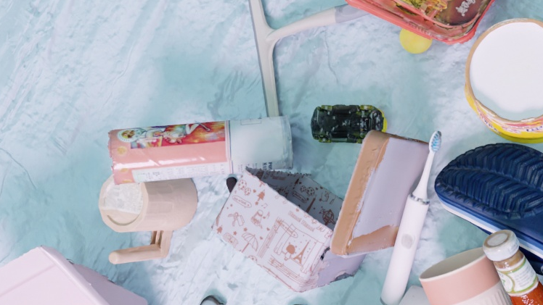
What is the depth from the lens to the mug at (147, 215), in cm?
88.3
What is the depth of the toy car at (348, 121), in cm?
82.7
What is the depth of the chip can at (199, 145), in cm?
82.0
